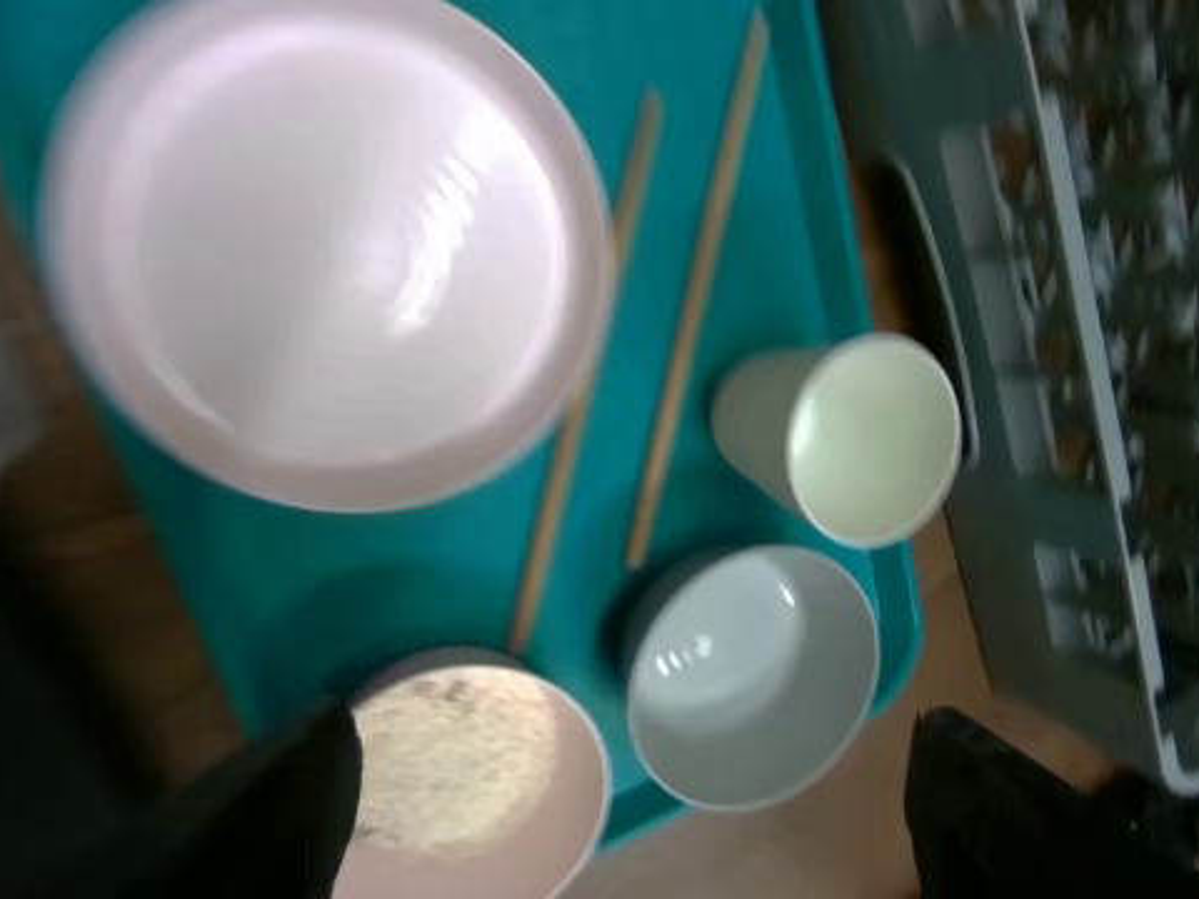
Prompt: Which side edge of the frame is the cup closest to: left or right?
Response: right

Prompt: Gust hitting the cup on its outward-facing side: would it move right or left in the photo?
Response: left

Prompt: If the image were mistakenly rotated 180 degrees, which side of centre would the plate near <323, 238> land on, left or right?
Response: right

